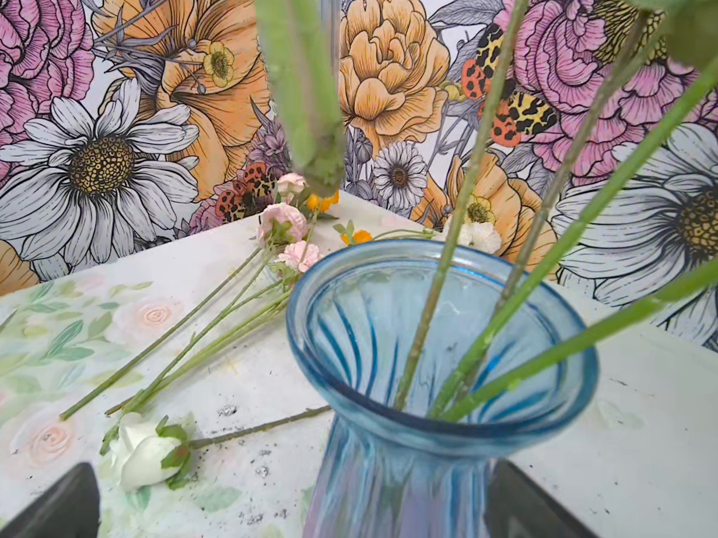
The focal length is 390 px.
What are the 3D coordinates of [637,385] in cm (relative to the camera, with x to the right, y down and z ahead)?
(27.0, 10.7, 44.6)

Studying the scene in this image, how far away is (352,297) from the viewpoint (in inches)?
6.88

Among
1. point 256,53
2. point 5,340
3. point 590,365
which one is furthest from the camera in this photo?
point 256,53

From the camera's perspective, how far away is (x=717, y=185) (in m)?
0.47

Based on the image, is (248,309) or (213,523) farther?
(248,309)

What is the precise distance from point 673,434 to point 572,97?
0.36 meters

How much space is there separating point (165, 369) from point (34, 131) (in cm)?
40.0

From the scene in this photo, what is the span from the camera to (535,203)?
1.988ft

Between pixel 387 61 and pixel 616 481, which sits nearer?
pixel 616 481

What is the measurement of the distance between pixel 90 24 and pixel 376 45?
464 mm

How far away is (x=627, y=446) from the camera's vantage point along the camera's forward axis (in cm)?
38.5

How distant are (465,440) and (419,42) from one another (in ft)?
2.19

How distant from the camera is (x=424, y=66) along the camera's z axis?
2.163 ft

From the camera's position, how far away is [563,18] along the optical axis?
51.3 centimetres

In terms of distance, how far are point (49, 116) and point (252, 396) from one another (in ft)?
1.57

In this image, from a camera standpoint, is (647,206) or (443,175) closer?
(647,206)

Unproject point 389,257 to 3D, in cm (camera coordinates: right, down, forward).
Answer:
(1.2, -0.5, 18.6)

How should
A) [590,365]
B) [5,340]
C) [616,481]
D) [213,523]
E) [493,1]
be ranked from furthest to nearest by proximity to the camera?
[493,1] > [5,340] > [616,481] > [213,523] > [590,365]

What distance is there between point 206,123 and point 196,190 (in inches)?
4.62

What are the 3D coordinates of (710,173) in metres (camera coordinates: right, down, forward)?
(0.354, -0.094, 0.472)

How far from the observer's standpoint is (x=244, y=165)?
749mm

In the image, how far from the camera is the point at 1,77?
0.44m

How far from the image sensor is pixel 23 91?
1.506ft
